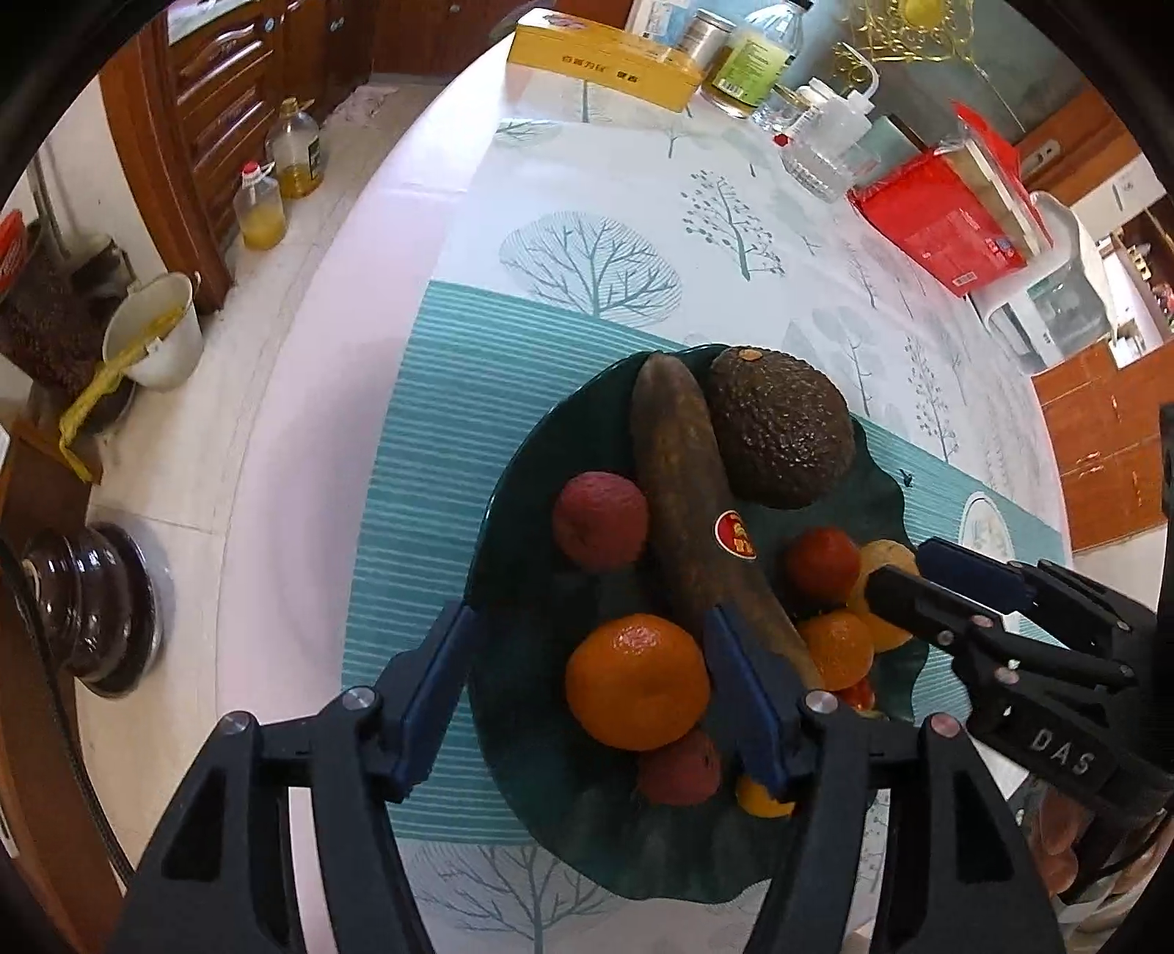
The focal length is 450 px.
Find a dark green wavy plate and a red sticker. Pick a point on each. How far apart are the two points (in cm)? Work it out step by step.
Dark green wavy plate: pixel (569, 787), depth ≈ 12.7 cm
Red sticker: pixel (731, 534), depth ≈ 14.8 cm
Gap in the image plane ≈ 9.9 cm
Depth gap = 14.8 − 12.7 = 2.1 cm
Distance = √(gap in the image plane² + depth gap²) = √(9.9² + 2.1²) = 10.1 cm
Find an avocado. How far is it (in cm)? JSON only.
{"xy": [780, 419], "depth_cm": 14.9}
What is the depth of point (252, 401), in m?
0.782
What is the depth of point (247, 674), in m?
0.119
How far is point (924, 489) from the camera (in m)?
0.269
